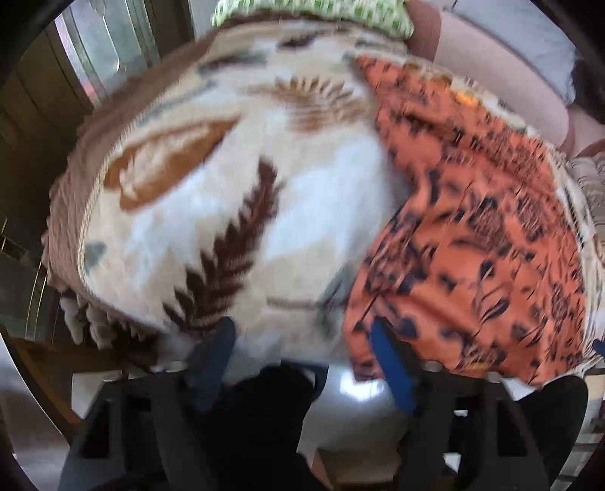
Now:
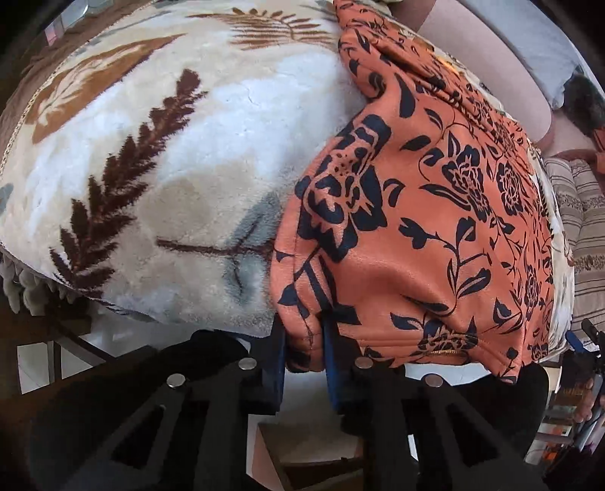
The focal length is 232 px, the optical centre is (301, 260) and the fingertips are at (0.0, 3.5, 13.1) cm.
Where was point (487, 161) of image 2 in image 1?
[507, 200]
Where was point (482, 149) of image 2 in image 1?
[501, 190]
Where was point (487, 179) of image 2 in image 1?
[507, 217]
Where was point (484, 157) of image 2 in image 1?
[503, 198]
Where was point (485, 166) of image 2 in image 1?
[505, 206]
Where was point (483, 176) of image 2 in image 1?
[503, 216]
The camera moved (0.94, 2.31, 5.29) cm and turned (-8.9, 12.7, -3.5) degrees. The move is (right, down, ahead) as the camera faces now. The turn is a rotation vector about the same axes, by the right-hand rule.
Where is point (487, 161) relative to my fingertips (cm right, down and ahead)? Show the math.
Same point in image 1: (507, 200)
Lens distortion: too large to triangulate
Depth by eye ≈ 14.3 cm
Right of the camera ≈ 16.7 cm
Down from the camera ≈ -8.8 cm
Offset = (right, down, depth) - fingertips = (16.7, -8.8, 14.3) - (0.0, 3.5, 13.1) = (16.7, -12.3, 1.2) cm
Would the fingertips close on that exact spot? no
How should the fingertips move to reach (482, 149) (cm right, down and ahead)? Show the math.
Same point in image 1: (501, 190)
Lens distortion: too large to triangulate
Depth by eye ≈ 14.1 cm
Right of the camera ≈ 16.0 cm
Down from the camera ≈ -9.8 cm
Offset = (right, down, depth) - fingertips = (16.0, -9.8, 14.1) - (0.0, 3.5, 13.1) = (16.0, -13.3, 1.0) cm
Would the fingertips close on that exact spot? no
